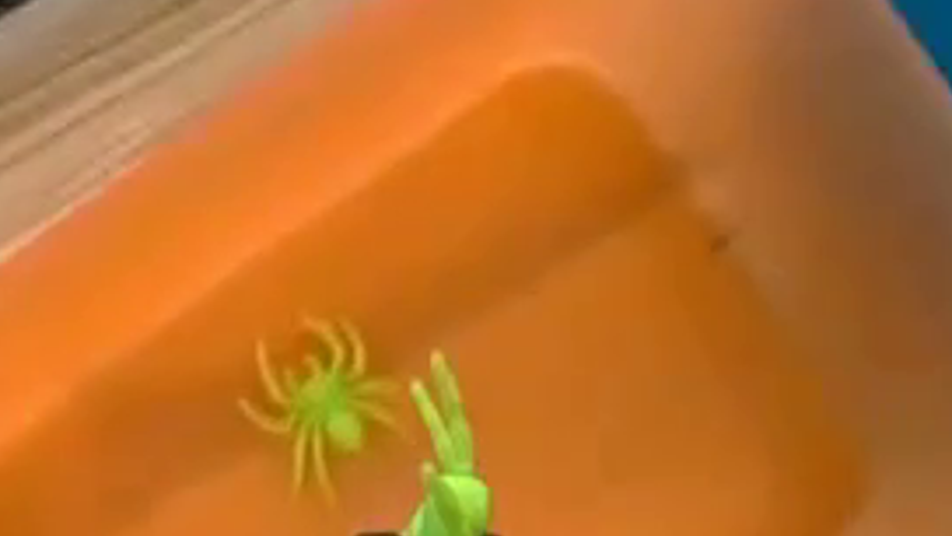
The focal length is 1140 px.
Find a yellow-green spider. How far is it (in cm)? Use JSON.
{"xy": [323, 401], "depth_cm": 21.1}
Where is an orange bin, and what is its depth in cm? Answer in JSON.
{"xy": [617, 173], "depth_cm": 21.4}
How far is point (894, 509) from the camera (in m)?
0.215
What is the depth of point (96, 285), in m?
0.209
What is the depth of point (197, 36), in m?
0.209
